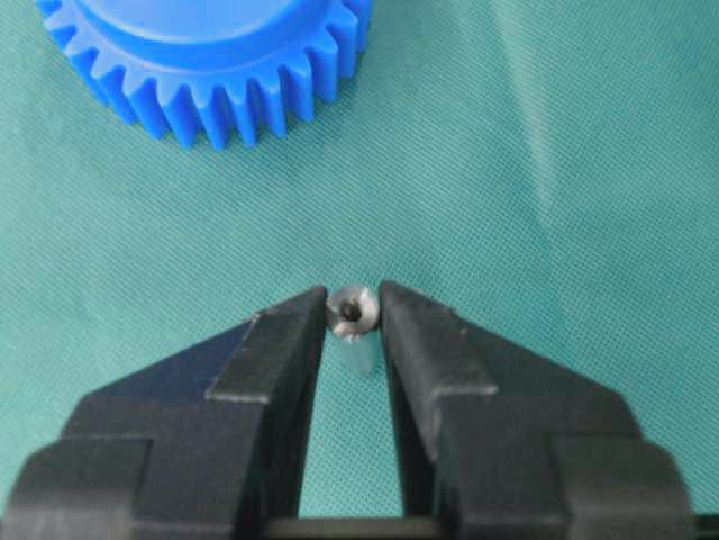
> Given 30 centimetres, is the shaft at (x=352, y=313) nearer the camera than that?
Yes.
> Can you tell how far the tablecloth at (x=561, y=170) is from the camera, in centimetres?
19.6
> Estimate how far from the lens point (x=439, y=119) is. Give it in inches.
7.8
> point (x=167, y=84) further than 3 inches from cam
Yes.
